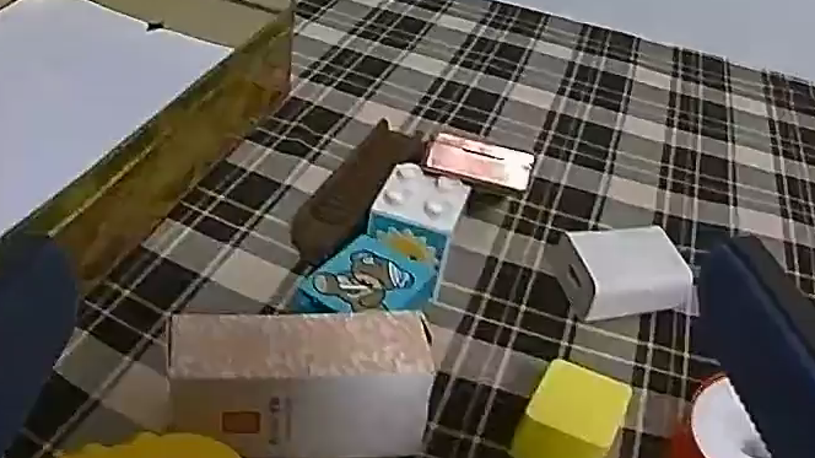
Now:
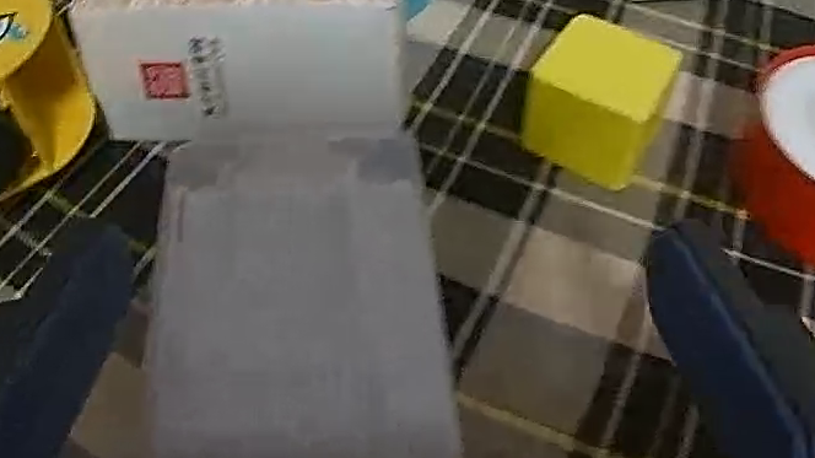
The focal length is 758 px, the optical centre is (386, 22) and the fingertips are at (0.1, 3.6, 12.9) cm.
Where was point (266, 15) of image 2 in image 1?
[335, 384]
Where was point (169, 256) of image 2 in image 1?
out of view
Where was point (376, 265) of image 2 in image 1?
out of view
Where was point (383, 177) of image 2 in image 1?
out of view
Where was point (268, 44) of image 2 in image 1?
[333, 403]
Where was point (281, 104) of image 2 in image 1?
[336, 440]
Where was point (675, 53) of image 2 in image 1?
[622, 379]
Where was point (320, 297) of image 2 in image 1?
out of view
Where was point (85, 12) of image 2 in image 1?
[182, 375]
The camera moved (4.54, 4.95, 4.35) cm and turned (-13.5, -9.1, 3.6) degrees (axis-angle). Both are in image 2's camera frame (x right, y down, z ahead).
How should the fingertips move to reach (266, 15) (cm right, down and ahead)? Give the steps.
Match in image 1: (335, 384)
Lens distortion: significant, but it mostly cancels in the depth
Corrected for the turn = (335, 384) rotated by (13.5, 9.1, -3.6) degrees = (471, 183)
Parallax in x = 471 - 266 = 205 px
Pixels from centre = 471 - 386 = 85 px
Depth = (focal length × move right - pixels from centre × move ahead) / parallax = (758 × 4.54 - 85 × 4.35) / 205 = (3441.32 - 369.75) / 205 = 3071.57 / 205 = 15.0 cm
Right of the camera = (x - centre x) × depth / focal length = (266 - 386) × 15.0 / 758 = -2.4 cm
Down from the camera = (y - centre y) × depth / focal length = (15 - 22) × 15.0 / 758 = -0.1 cm
Offset = (right, down, depth) - fingertips = (-2.4, -0.1, 15.0) - (0.1, 3.6, 12.9) = (-2.5, -3.7, 2.1) cm
Between the fingers? no
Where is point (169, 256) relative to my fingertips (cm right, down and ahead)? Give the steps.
Match in image 1: out of view, so can't triangulate
Depth ≈ 12.2 cm
Right of the camera ≈ -3.7 cm
Down from the camera ≈ 4.0 cm
Offset = (right, down, depth) - fingertips = (-3.7, 4.0, 12.2) - (0.1, 3.6, 12.9) = (-3.8, 0.4, -0.7) cm
Between the fingers? maybe
